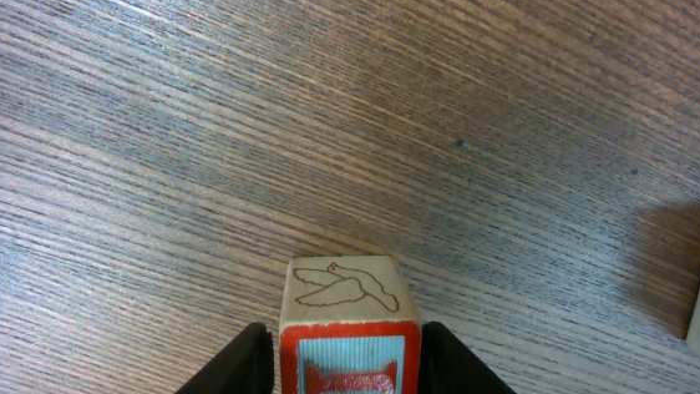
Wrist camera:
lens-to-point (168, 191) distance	104 millimeters
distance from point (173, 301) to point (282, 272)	32 millimeters
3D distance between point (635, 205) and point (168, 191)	129 millimeters
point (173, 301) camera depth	114 millimeters
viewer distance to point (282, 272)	114 millimeters
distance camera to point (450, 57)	100 millimeters
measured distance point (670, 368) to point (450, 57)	128 millimeters
